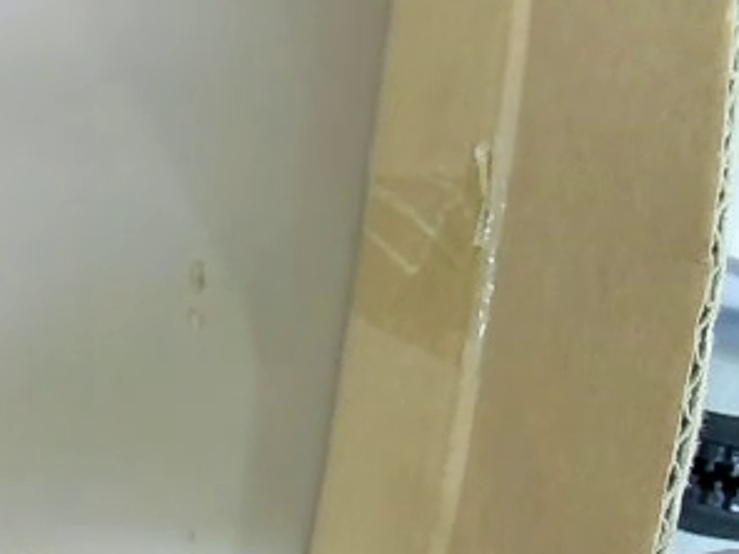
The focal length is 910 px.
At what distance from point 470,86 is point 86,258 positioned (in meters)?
0.14

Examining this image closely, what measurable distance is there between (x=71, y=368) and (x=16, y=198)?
0.06 m

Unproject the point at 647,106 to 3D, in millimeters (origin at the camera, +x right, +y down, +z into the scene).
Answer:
(42, -26, 131)

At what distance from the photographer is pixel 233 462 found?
30.7 cm

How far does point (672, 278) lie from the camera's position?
119 millimetres

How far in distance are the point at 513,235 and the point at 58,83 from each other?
16.7cm

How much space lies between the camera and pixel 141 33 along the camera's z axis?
11.25 inches

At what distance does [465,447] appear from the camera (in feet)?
0.68

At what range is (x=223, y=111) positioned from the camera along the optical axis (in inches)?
11.69

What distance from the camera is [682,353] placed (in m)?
0.11

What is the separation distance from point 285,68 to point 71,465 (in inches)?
6.03

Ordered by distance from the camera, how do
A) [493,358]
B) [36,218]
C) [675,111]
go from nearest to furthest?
[675,111] < [493,358] < [36,218]

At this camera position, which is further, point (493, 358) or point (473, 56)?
point (473, 56)

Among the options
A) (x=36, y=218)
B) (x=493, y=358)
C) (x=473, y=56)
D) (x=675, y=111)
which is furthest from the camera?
(x=36, y=218)

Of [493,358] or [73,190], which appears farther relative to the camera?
[73,190]

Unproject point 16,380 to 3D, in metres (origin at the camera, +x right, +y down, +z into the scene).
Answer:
(-0.115, 0.033, 0.280)

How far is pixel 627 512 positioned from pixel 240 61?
0.723 feet

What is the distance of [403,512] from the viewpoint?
238 mm

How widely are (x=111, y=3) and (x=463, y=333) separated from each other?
0.16 meters

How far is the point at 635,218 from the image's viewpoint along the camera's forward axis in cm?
13.2

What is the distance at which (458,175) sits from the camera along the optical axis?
0.23 meters

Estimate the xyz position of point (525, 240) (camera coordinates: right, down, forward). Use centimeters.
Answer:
(3.1, -0.7, 17.8)

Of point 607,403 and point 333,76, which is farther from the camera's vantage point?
point 333,76
